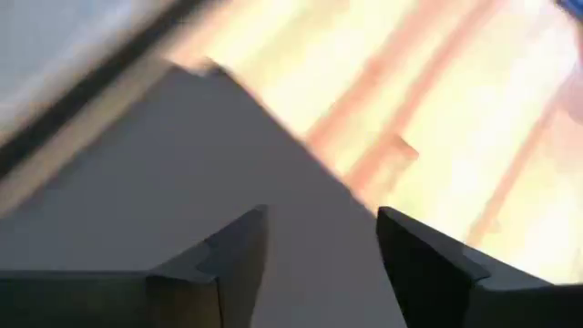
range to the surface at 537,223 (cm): 25.5
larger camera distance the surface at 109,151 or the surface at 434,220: surface at 434,220
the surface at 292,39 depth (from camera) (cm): 24.1
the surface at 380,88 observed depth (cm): 24.8
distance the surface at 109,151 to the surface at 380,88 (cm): 21.2
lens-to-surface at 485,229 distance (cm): 24.5
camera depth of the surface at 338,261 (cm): 21.9
